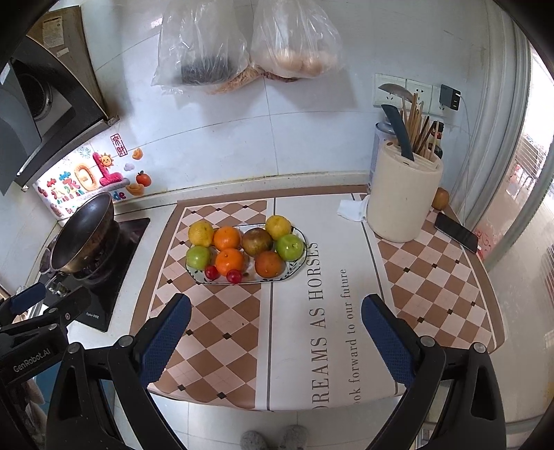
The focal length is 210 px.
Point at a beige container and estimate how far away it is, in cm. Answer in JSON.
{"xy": [404, 186], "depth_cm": 35.6}
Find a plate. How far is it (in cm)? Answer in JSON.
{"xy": [251, 277], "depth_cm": 44.6}
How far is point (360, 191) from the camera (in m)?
0.599
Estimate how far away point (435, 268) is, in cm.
39.9
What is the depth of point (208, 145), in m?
0.535
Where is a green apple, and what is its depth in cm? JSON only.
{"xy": [289, 245], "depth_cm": 42.2}
